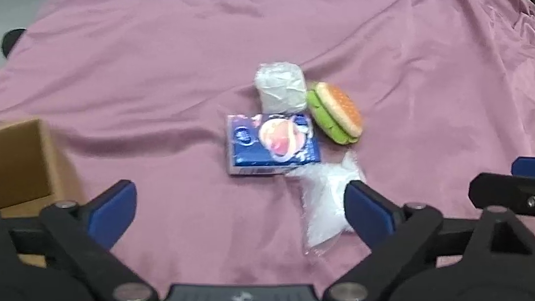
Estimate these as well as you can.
- Depth reading at the cardboard box? [centimetres] No need to be exact.
- 22 centimeters
- is the blue tissue pack thinner than 3 centimeters across
- no
- What's the range from the camera to the blue tissue pack? [centimetres] No need to be exact.
- 30 centimeters
